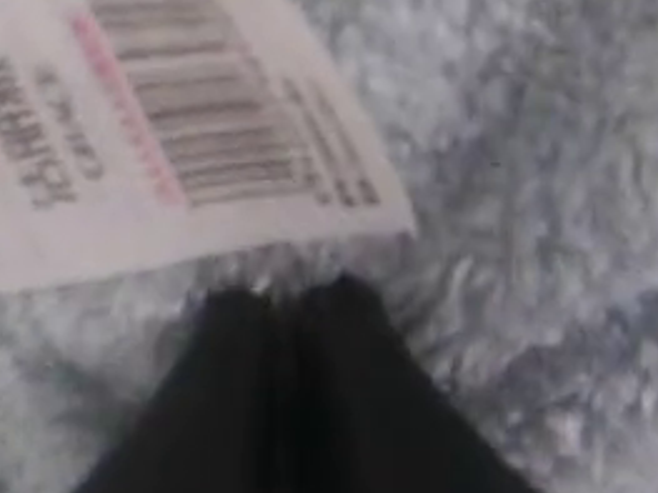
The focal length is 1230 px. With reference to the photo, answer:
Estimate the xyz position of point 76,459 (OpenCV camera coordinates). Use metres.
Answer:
(-0.028, 0.023, 0.137)

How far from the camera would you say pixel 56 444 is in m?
0.136

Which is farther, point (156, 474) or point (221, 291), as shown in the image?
point (221, 291)

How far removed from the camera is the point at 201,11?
114 millimetres

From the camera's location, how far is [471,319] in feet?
0.397

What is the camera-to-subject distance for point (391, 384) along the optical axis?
9.8 cm

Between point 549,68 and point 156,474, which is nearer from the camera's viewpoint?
point 156,474

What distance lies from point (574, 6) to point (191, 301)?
0.158 feet

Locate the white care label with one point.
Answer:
(113, 123)

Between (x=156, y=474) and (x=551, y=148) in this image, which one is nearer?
(x=156, y=474)

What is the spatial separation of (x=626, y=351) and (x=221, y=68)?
47mm

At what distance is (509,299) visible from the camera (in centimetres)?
11.9

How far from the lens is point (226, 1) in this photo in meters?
0.114

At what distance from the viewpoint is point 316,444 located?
4.07 inches

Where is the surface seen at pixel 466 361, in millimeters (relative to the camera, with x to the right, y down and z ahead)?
(13, 11, 123)

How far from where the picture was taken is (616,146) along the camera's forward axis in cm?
11.3
